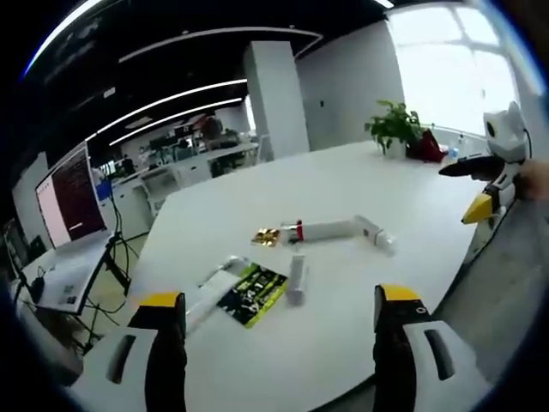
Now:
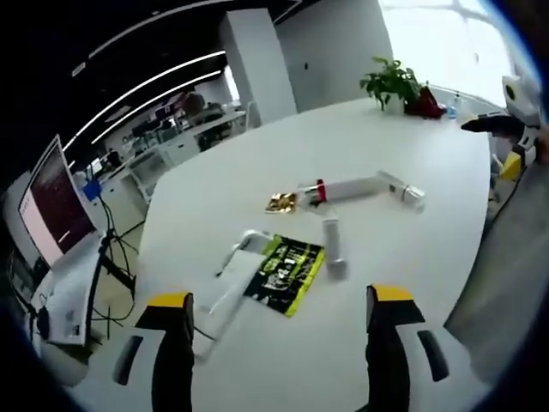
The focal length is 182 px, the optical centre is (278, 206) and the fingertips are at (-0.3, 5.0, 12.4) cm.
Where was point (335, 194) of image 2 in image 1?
[312, 234]
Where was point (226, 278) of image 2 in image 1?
[205, 290]
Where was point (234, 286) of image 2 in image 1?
[210, 297]
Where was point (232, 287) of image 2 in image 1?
[209, 297]
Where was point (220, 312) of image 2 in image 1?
[194, 313]
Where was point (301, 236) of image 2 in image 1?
[273, 266]
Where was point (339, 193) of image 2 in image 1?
[316, 234]
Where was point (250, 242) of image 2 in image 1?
[232, 265]
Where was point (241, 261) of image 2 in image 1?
[220, 279]
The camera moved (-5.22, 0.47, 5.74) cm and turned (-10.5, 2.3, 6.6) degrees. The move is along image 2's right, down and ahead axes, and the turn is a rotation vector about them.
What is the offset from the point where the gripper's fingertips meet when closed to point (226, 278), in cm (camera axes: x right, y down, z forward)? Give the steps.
In image 1: (205, 290)
Lens distortion: too large to triangulate
Depth by eye ≈ 27.1 cm
Right of the camera ≈ -8.5 cm
Down from the camera ≈ 11.8 cm
From the fingertips = (right, down, depth) − fingertips = (-8.5, 11.8, 27.1) − (-0.3, 5.0, 12.4) = (-8.2, 6.8, 14.7) cm
Between the fingers? no
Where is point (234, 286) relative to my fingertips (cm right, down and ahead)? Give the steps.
In image 1: (210, 297)
Lens distortion: too large to triangulate
Depth by eye ≈ 25.8 cm
Right of the camera ≈ -6.8 cm
Down from the camera ≈ 12.5 cm
From the fingertips = (right, down, depth) − fingertips = (-6.8, 12.5, 25.8) − (-0.3, 5.0, 12.4) = (-6.5, 7.5, 13.4) cm
Between the fingers? no
